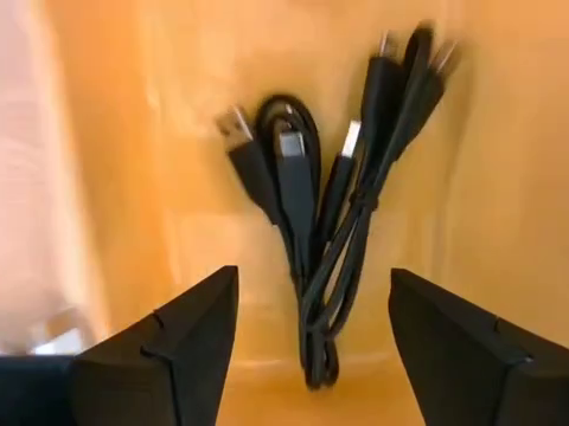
### What's the camera depth reading for the surface at (260, 207) in cm?
14.7 cm

### Depth of the surface at (139, 23) from the viewer in cm?
13.4 cm

### Depth to the surface at (407, 142), please. Use cm.
14.3 cm

